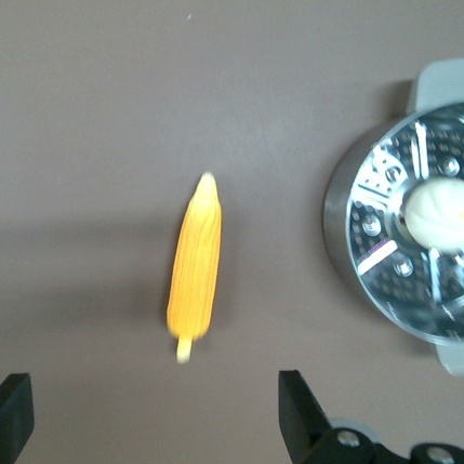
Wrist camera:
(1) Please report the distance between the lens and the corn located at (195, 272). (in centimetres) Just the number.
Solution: 44
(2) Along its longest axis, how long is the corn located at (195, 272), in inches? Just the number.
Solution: 8
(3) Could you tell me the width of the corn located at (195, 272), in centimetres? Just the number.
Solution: 5
